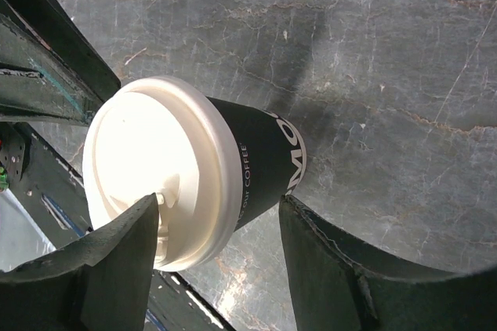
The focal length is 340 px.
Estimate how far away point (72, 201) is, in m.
0.416
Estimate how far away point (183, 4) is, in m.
0.278
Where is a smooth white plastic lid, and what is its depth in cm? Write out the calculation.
Pixel: (161, 150)
Opposite edges: (153, 77), (171, 270)
Size in pixels = sqrt((171 - 153)**2 + (270 - 77)**2) = 194 px
Actual size ~ 8.3 cm
Distance from the camera = focal length * actual size / size in pixels = 340 * 8.3 / 194 = 14.5 cm
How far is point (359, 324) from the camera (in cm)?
6.4
